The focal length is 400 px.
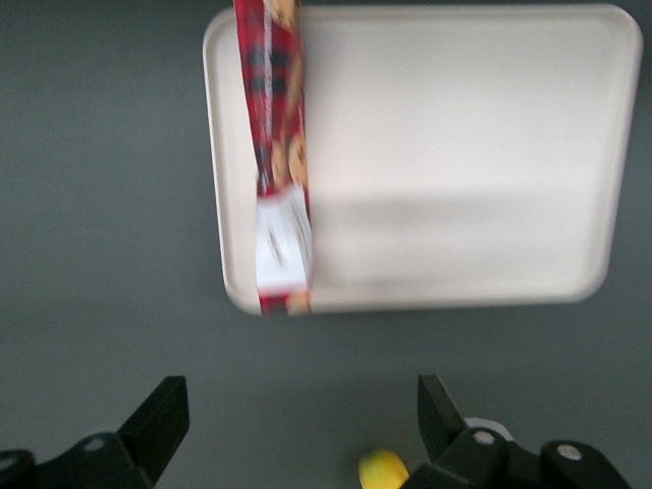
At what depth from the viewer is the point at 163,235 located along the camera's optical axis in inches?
14.27

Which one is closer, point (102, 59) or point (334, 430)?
point (102, 59)

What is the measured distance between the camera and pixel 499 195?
36.5 centimetres

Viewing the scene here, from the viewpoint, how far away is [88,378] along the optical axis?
0.394 metres

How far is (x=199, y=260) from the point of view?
369 mm

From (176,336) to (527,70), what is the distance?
1.325 ft

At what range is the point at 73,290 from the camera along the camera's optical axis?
372 mm

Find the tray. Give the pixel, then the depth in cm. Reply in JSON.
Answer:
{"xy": [459, 152], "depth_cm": 35.5}

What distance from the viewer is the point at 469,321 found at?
15.58 inches

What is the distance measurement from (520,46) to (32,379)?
1.816 feet

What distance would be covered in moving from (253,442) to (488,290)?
0.292 m

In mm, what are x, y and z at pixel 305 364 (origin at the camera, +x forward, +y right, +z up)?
(400, -24, -116)

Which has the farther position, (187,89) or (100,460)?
(187,89)

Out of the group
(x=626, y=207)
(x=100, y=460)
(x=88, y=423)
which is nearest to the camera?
(x=100, y=460)

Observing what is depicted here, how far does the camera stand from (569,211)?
371 millimetres

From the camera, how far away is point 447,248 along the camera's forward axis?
1.233 feet

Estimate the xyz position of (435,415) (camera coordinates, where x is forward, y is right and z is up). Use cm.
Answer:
(12.0, 3.3, -5.1)

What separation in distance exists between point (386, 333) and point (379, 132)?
193 mm

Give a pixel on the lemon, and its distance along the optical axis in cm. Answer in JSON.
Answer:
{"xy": [381, 468], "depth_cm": 42.3}
